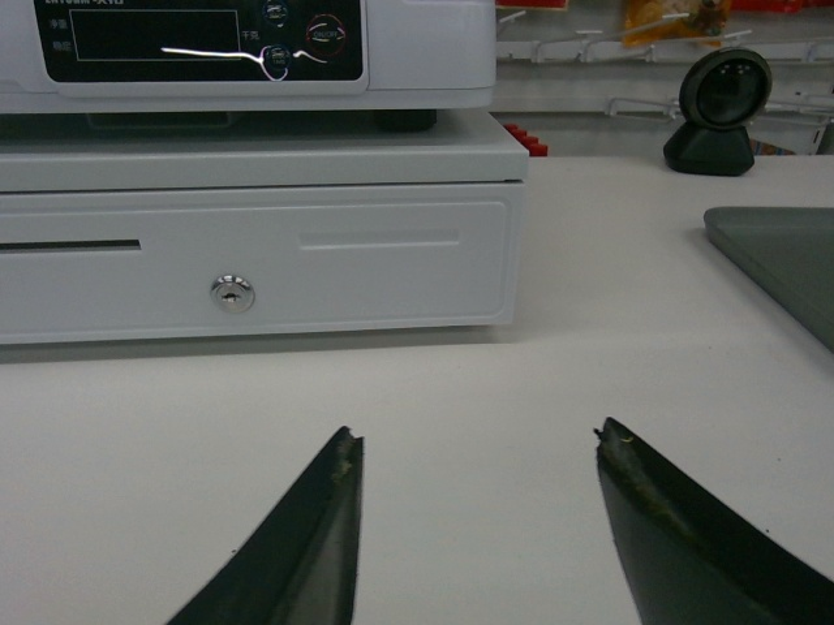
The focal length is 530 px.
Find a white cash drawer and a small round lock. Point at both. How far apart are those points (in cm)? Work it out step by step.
White cash drawer: at (262, 261), depth ≈ 26.9 cm
Small round lock: at (232, 293), depth ≈ 27.4 cm
Offset across the image ≈ 2.4 cm
Depth offset = 27.4 − 26.9 = 0.5 cm
Total distance = √(offset across the image² + depth offset²) = √(2.4² + 0.5²) = 2.5 cm
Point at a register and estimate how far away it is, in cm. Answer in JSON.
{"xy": [249, 54], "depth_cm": 23.0}
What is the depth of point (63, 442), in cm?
23.9
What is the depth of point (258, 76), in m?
0.233
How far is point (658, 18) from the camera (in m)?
1.026
